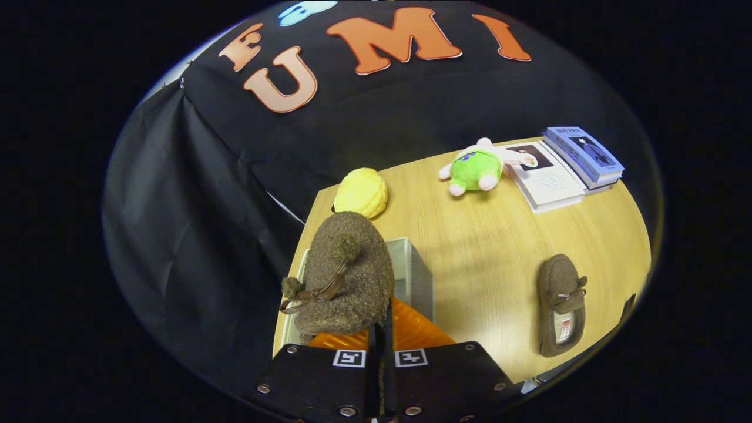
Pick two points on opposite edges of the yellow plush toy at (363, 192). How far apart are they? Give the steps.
Actual size ≈ 13.7 cm
Endpoints: (339, 187), (387, 197)
Apparent size = √((387 − 339)² + (197 − 187)²) = 49 px
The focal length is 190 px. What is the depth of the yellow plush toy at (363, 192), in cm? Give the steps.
Distance from the camera = focal length × actual size ÷ apparent size = 190 × 13.7 ÷ 49 = 53.1 cm
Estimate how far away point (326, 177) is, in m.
0.843
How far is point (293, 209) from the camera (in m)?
0.995
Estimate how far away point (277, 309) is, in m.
0.790
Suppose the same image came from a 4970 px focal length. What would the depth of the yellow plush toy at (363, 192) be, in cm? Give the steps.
Distance from the camera = focal length × actual size ÷ apparent size = 4970 × 13.7 ÷ 49 = 1389.6 cm
